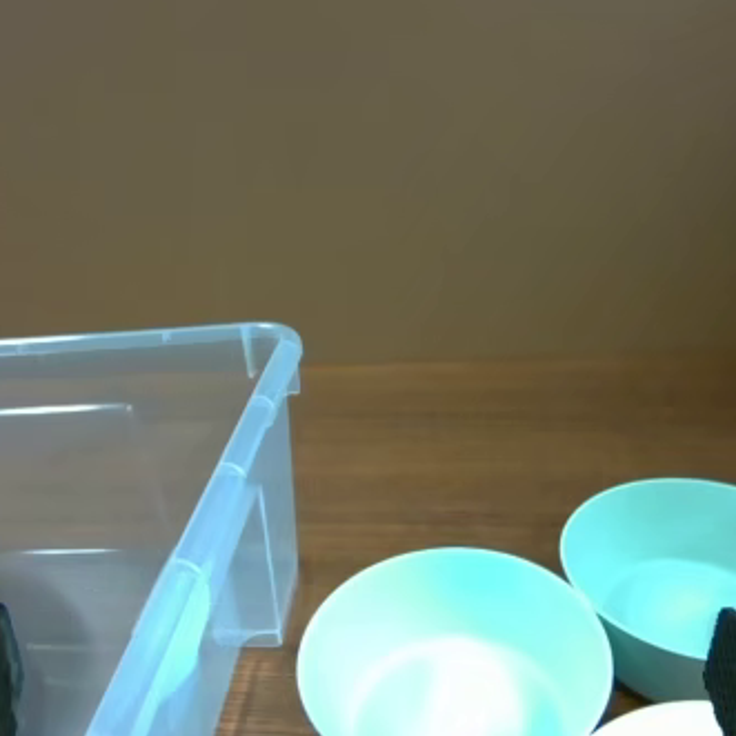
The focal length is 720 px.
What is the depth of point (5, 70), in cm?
55.6
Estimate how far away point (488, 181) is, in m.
0.564
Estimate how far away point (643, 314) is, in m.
0.602
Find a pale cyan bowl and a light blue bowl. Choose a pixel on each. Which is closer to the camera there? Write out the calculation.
Pale cyan bowl: at (456, 654), depth: about 32.7 cm
Light blue bowl: at (683, 548), depth: about 36.5 cm
Comparison: 32.7 < 36.5
Closer to the camera: pale cyan bowl
